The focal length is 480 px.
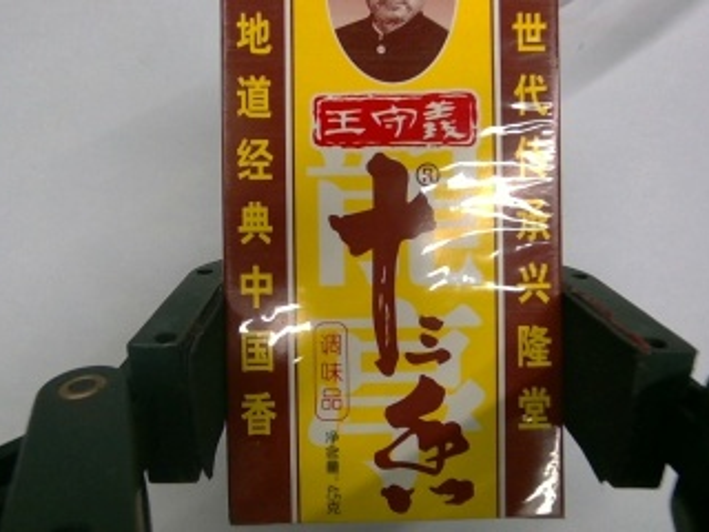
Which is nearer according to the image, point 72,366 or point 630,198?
point 72,366

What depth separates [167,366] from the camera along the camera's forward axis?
6.3 cm

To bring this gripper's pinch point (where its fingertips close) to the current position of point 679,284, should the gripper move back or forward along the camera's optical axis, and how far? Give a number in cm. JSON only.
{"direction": "forward", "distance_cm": 3.9}

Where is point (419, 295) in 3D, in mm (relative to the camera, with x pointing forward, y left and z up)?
(77, -10, -5)

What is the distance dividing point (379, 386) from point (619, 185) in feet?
0.424

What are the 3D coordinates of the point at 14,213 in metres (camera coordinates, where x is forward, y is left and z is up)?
(0.152, 0.111, 0.017)

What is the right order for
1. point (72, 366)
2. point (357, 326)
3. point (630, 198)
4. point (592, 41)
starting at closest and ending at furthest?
1. point (357, 326)
2. point (72, 366)
3. point (630, 198)
4. point (592, 41)

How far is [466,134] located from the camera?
7.8 cm

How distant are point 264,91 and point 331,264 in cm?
3.0

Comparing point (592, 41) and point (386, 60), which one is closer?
point (386, 60)

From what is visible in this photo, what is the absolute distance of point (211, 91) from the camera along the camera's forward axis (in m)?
0.169

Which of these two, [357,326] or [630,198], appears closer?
[357,326]

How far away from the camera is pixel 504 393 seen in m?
0.077

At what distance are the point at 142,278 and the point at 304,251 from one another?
0.298ft

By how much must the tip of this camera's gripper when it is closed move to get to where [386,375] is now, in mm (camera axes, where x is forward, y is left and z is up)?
(-37, 1, -10)

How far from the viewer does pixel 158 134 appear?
6.41 inches

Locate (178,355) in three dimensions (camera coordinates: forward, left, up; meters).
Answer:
(0.063, 0.023, -0.012)

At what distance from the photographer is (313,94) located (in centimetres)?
7.7

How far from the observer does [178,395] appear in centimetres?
6.4

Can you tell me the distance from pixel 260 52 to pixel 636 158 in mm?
143

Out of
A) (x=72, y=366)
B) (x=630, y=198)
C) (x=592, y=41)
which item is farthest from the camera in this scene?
(x=592, y=41)

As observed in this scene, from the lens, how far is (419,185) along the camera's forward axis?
0.254 feet

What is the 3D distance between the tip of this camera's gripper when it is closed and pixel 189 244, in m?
0.070

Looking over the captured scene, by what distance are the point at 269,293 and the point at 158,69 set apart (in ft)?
0.439

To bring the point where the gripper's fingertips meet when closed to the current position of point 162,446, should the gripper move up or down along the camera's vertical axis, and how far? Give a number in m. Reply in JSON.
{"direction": "down", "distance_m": 0.018}

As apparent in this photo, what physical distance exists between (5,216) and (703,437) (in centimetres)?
18.5

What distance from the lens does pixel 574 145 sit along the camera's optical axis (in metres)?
0.167
